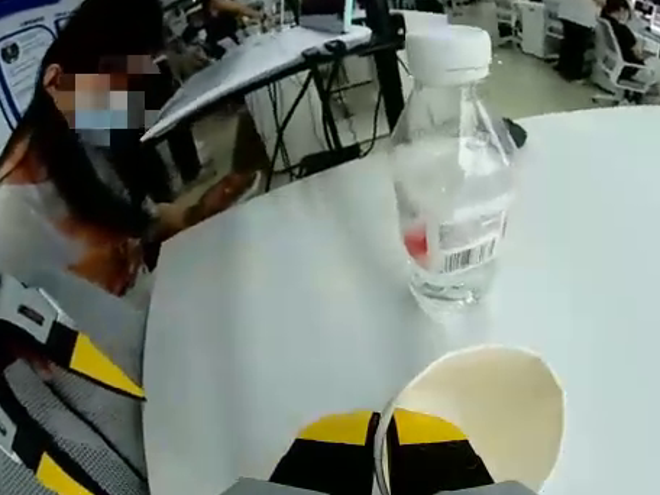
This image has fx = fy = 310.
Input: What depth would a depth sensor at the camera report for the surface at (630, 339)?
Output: About 134 mm
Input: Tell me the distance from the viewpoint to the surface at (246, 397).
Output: About 200 mm
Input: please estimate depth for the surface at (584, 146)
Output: About 281 mm
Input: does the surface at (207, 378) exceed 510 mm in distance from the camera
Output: No
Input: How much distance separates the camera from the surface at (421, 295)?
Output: About 190 mm
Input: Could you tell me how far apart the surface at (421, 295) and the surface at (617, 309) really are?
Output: About 163 mm
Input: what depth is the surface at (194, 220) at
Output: About 527 mm
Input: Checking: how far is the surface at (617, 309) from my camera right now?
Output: About 153 mm
